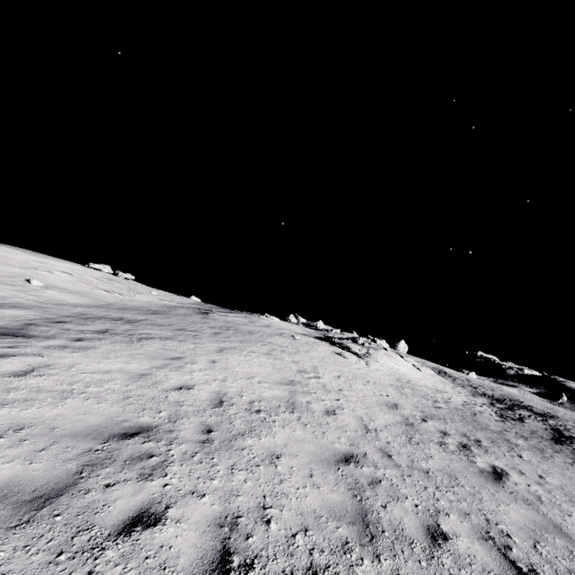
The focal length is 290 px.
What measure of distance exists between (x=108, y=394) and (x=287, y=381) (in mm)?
5506

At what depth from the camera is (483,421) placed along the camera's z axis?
1241 cm

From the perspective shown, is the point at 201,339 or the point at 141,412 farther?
the point at 201,339

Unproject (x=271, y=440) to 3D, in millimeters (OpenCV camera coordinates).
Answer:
(-323, 3145, 5902)

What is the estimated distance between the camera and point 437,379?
73.5 feet

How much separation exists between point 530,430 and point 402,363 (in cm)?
847

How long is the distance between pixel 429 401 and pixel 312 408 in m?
7.63

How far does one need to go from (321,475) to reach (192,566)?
8.98 ft

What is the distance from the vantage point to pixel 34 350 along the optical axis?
723 cm

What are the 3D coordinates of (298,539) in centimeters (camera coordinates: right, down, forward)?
(14, 315, 359)

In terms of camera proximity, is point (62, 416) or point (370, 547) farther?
point (62, 416)

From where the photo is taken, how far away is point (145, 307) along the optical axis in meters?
16.7

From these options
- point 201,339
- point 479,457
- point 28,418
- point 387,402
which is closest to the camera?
point 28,418

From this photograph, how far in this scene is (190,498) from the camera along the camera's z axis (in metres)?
3.82

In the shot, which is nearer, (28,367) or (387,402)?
(28,367)

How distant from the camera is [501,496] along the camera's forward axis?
600 cm

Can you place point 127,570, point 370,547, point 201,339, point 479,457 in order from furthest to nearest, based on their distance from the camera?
1. point 201,339
2. point 479,457
3. point 370,547
4. point 127,570

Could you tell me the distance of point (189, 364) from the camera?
29.4ft

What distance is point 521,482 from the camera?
22.7 ft

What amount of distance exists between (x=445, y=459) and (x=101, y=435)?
25.2 ft

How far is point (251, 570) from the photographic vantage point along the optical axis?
3018 mm

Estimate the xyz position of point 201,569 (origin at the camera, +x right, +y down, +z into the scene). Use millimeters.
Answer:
(-871, 2859, 2918)

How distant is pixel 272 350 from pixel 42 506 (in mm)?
10064
